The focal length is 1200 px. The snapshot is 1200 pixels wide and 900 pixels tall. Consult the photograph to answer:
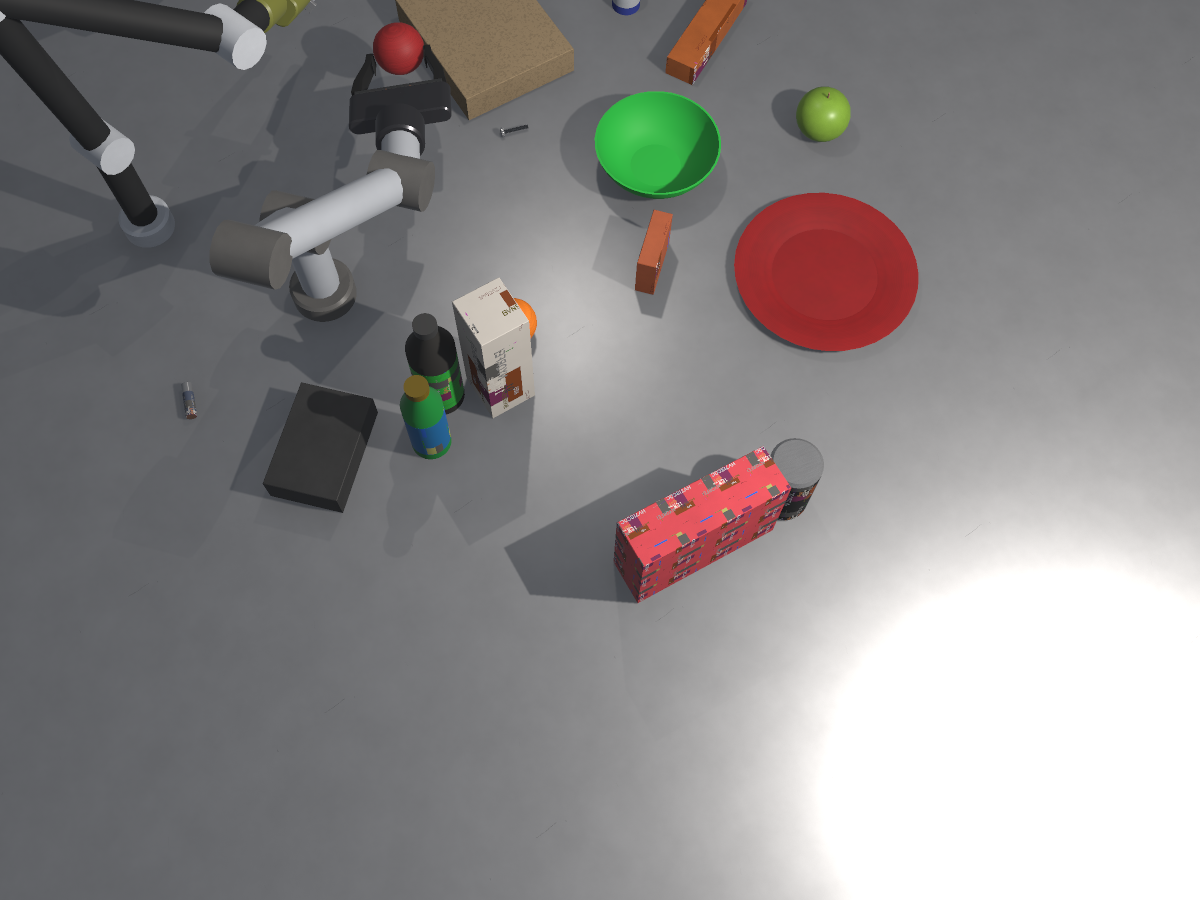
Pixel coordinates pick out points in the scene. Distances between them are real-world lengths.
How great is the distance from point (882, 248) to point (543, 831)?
92.1 centimetres

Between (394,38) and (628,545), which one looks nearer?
(628,545)

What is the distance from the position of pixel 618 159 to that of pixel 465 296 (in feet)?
1.45

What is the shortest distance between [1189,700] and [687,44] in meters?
1.14

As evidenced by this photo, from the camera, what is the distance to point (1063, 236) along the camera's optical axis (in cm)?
172.6

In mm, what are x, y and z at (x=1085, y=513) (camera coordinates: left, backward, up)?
(-632, -1558, -83)

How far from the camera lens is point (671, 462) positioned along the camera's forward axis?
5.175 feet

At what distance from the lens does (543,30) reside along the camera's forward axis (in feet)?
5.90

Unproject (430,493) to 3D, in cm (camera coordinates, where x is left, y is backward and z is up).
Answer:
(22.0, -155.5, -5.7)

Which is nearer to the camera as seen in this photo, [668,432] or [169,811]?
[169,811]

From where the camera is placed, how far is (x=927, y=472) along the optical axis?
1.58 metres

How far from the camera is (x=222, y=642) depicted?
147.3 cm

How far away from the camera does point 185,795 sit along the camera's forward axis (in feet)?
4.60

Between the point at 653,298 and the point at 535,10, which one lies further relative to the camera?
the point at 535,10

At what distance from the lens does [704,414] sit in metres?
1.60

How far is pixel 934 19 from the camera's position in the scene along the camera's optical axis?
6.172 ft

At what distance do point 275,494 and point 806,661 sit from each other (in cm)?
70.5

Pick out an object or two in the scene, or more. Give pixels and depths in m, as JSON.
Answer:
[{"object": "can", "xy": [798, 473], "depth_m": 1.442}, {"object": "box", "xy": [321, 447], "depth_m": 1.530}]
